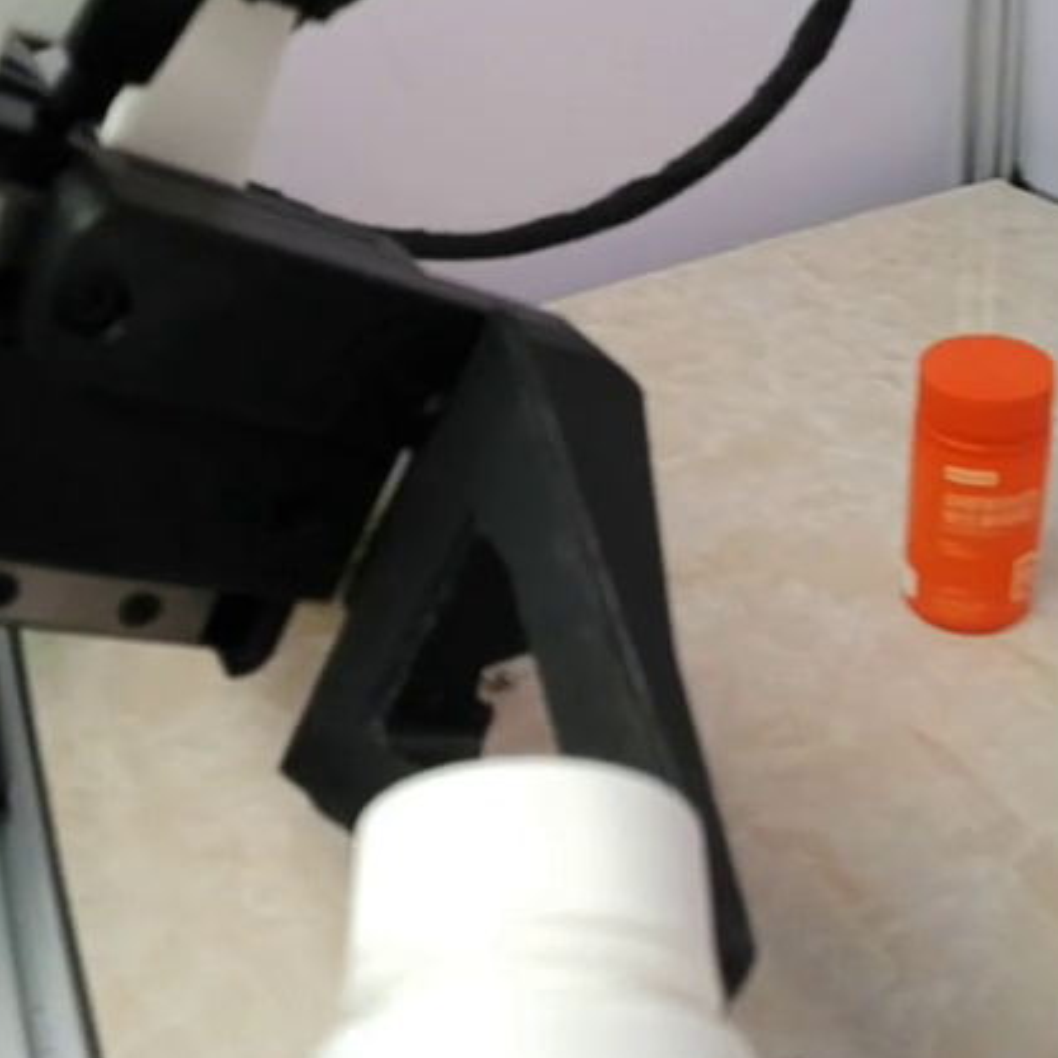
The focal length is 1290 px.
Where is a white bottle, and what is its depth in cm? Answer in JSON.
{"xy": [534, 952], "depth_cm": 8.3}
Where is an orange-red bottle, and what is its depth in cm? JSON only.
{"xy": [985, 417], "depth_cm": 43.8}
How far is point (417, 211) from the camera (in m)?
0.79
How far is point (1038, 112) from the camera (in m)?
0.90
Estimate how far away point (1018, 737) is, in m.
0.44
